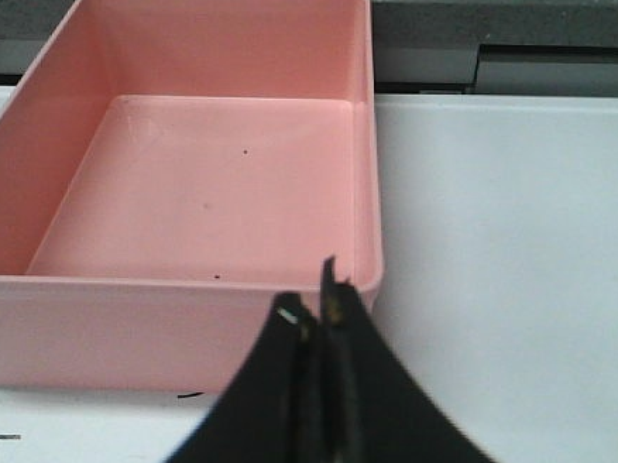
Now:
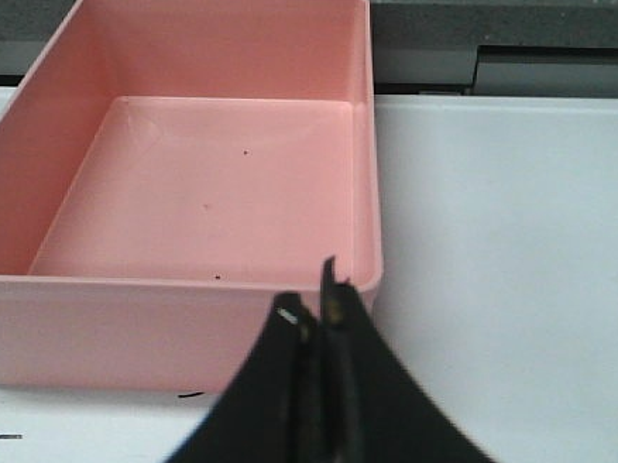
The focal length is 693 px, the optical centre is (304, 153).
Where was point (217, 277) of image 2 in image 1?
[217, 277]
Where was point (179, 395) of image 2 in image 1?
[179, 396]
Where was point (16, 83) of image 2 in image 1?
[15, 82]
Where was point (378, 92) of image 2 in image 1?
[379, 91]
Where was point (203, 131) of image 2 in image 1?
[203, 131]
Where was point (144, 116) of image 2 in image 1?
[143, 115]
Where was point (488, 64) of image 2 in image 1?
[489, 63]
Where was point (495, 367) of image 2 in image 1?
[497, 368]
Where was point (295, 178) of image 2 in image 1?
[295, 178]
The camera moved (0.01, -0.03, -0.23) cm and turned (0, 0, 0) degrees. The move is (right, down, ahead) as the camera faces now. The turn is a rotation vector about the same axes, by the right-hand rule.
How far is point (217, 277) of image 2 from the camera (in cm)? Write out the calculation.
Same point in image 1: (217, 277)
Lens distortion: small
Without the rotation = (217, 277) rotated by (0, 0, 0) degrees = (217, 277)
Disparity in x = 217 - 217 = 0 px, too small to triangulate
Depth by eye ≈ 46.2 cm
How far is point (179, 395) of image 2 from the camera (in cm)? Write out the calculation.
Same point in image 1: (179, 396)
Lens distortion: small
Without the rotation = (179, 396) rotated by (0, 0, 0) degrees = (179, 396)
Disparity in y = 396 - 395 = 1 px, too small to triangulate
Depth by eye ≈ 39.9 cm
